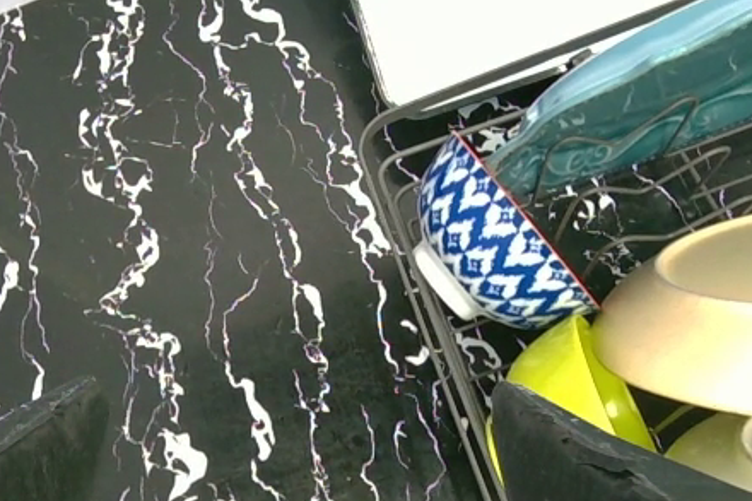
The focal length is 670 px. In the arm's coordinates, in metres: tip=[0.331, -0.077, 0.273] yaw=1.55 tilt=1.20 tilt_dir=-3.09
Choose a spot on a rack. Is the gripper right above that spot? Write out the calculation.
Rack: at (611, 223)
Going straight down, the gripper lands at: (384, 481)
Offset right in the picture ≈ 0.147 m
Offset up in the picture ≈ 0.155 m
Picture right, in the arm's axes = (cos(yaw), sin(yaw)) = (cos(1.55), sin(1.55)) = (0.021, 1.000)
Picture up, in the arm's axes = (-sin(yaw), cos(yaw)) = (-1.000, 0.021)
Move = offset right * picture right + offset up * picture up = 0.147 * (0.021, 1.000) + 0.155 * (-1.000, 0.021) = (-0.152, 0.150) m
Goal = tip + move = (0.331, -0.077) + (-0.152, 0.150) = (0.179, 0.073) m
Length of the move = sqrt((-0.152)^2 + 0.150^2) = 0.214 m
Lined up (within 0.02 m)? 0.214 >= 0.02, so no
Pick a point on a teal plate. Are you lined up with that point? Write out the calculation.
Teal plate: at (744, 52)
Going straight down, the gripper lands at: (384, 481)
Offset right in the picture ≈ 0.180 m
Offset up in the picture ≈ 0.180 m
Picture right, in the arm's axes = (cos(yaw), sin(yaw)) = (cos(1.55), sin(1.55)) = (0.021, 1.000)
Picture up, in the arm's axes = (-sin(yaw), cos(yaw)) = (-1.000, 0.021)
Move = offset right * picture right + offset up * picture up = 0.180 * (0.021, 1.000) + 0.180 * (-1.000, 0.021) = (-0.176, 0.184) m
Goal = tip + move = (0.331, -0.077) + (-0.176, 0.184) = (0.155, 0.107) m
Length of the move = sqrt((-0.176)^2 + 0.184^2) = 0.255 m
Lined up (within 0.02 m)? 0.255 >= 0.02, so no
